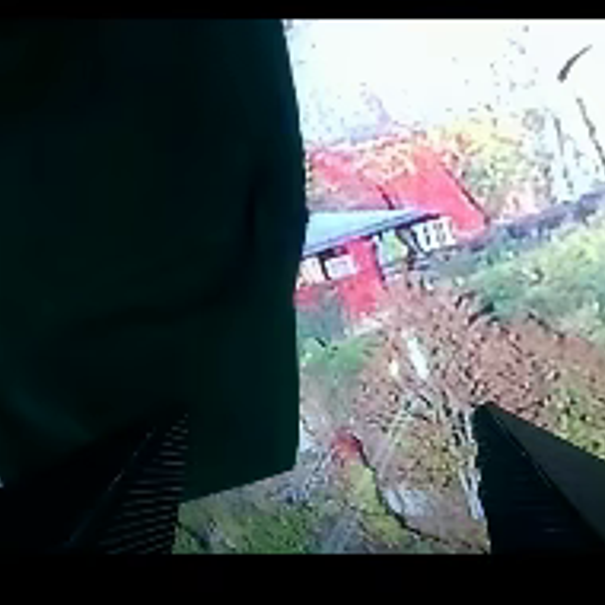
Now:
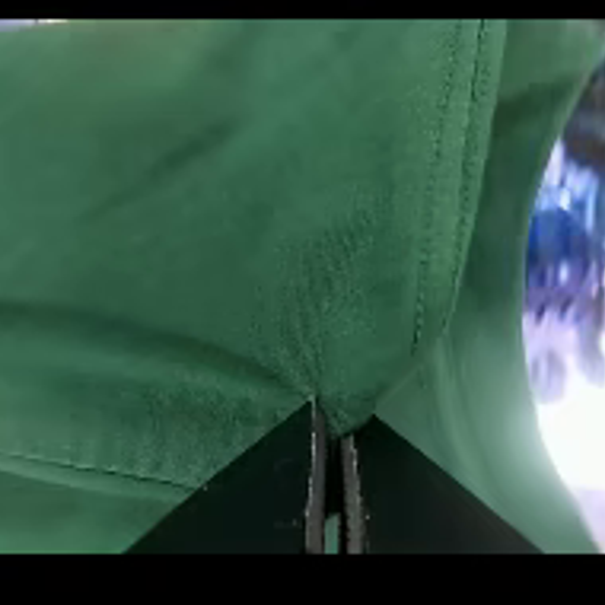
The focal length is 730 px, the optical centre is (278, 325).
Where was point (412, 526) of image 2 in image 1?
on the gripper
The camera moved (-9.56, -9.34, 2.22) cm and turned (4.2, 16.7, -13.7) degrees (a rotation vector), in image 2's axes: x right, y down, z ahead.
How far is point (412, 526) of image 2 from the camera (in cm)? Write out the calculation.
Match in image 1: it moves with the camera, so can't triangulate
Depth by eye ~ 11.0 cm
